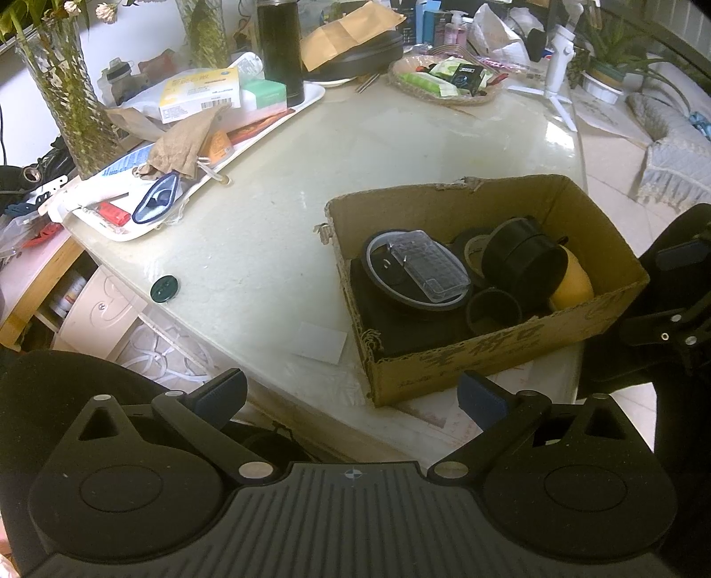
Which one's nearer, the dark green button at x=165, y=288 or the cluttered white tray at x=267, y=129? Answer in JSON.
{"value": "dark green button"}

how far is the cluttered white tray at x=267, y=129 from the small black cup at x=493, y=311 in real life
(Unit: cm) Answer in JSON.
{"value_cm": 37.8}

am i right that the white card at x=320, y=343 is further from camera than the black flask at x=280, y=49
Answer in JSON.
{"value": false}

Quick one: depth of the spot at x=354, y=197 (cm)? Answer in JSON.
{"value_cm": 23.2}

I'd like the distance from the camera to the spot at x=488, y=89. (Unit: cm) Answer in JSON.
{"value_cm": 50.4}

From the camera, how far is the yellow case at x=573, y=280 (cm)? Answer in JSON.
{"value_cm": 21.3}

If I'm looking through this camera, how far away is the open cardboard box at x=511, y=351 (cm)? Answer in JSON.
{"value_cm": 19.5}

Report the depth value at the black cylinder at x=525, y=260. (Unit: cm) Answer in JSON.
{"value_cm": 19.2}

